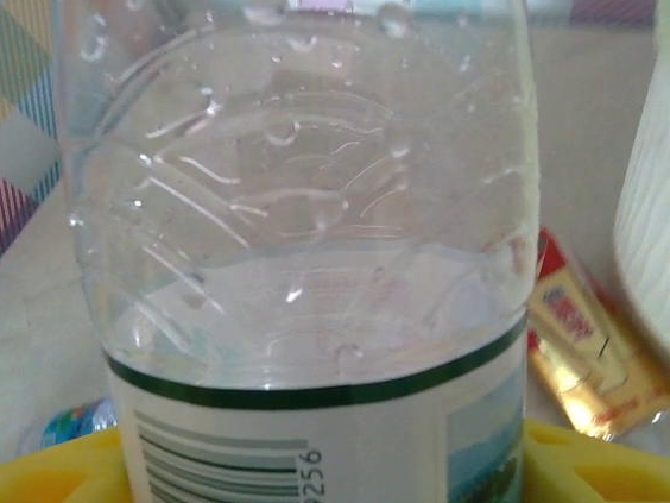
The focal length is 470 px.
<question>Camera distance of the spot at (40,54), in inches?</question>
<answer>24.8</answer>
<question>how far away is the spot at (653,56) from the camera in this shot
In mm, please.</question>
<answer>448</answer>
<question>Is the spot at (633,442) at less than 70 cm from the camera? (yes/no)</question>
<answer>yes</answer>
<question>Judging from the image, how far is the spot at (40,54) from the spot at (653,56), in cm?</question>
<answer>73.0</answer>
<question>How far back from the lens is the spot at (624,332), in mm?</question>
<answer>289</answer>
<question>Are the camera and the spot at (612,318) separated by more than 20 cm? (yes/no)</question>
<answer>yes</answer>
